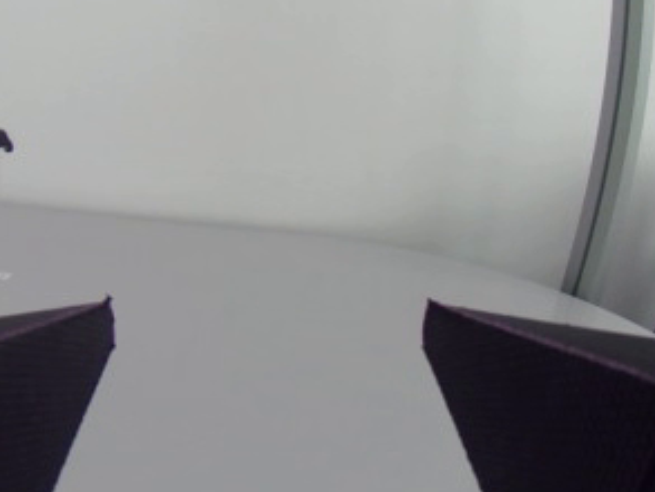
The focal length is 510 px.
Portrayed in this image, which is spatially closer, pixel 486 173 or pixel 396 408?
pixel 396 408

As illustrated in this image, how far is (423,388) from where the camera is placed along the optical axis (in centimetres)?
43.6

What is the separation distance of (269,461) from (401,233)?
0.591 m

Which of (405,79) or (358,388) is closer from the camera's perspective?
(358,388)

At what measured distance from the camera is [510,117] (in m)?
0.835

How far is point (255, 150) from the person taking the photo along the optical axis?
2.535 ft

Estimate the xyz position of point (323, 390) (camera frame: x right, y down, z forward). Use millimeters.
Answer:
(-2, 121, 416)

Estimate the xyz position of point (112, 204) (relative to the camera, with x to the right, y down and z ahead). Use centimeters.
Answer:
(-34.0, -6.1, 75.7)

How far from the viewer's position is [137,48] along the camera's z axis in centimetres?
68.4

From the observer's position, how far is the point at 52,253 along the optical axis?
1.876 feet

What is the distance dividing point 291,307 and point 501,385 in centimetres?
48.6

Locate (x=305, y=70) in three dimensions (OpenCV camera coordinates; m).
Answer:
(-0.032, -0.267, 0.745)

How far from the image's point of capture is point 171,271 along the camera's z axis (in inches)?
23.21

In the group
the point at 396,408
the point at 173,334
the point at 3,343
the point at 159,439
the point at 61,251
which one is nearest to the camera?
the point at 3,343

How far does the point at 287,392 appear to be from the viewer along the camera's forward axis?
40.6cm

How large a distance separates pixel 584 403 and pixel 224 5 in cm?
75.8

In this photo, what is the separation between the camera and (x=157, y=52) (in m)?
0.693

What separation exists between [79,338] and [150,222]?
0.708 meters

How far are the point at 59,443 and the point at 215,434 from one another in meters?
0.285

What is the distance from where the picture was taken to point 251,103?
0.747 metres

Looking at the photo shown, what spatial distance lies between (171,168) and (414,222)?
41.4 cm

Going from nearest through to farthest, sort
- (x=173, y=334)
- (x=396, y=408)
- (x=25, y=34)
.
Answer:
(x=396, y=408)
(x=173, y=334)
(x=25, y=34)
